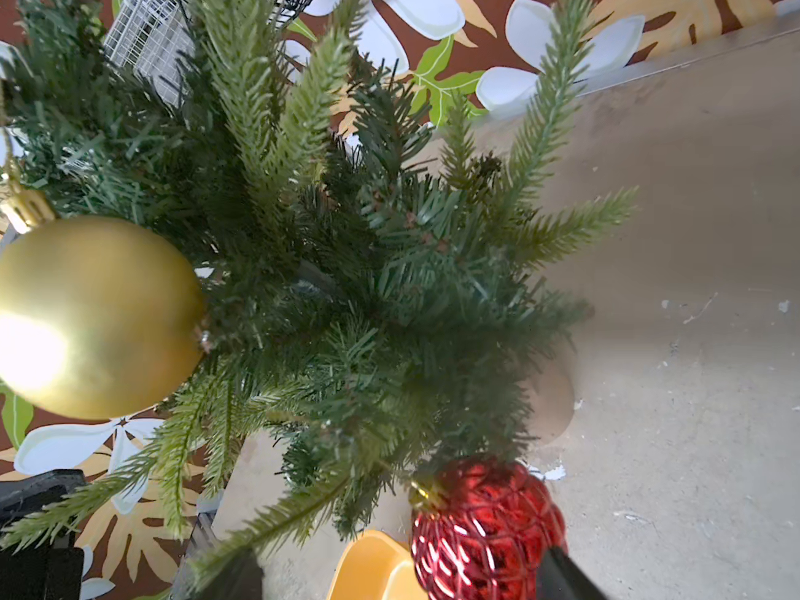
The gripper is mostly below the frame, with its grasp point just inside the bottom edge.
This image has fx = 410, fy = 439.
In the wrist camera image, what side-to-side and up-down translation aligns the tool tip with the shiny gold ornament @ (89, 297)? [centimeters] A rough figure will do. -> The planar move that aligns the end effector with the shiny gold ornament @ (89, 297) is 8 centimetres left and 5 centimetres up.
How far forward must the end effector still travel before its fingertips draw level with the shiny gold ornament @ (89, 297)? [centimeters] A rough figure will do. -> Only counting the approach direction, the shiny gold ornament @ (89, 297) is forward of the fingertip plane by 4 centimetres.
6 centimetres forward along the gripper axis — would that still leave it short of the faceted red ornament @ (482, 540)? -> no
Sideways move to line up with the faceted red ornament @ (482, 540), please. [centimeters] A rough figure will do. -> The horizontal offset in the image from the tool tip to the faceted red ornament @ (482, 540) is 3 centimetres right.
